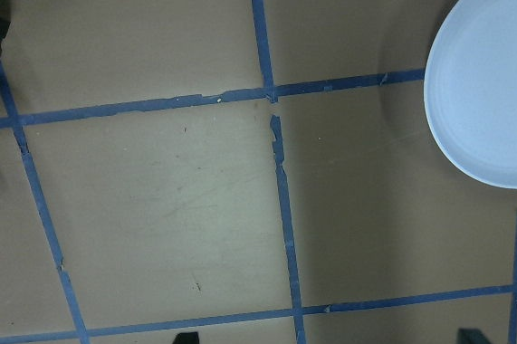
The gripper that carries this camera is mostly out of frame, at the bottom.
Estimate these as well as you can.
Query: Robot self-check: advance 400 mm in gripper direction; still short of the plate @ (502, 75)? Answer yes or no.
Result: No
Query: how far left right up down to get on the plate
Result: Right 181 mm, then up 138 mm
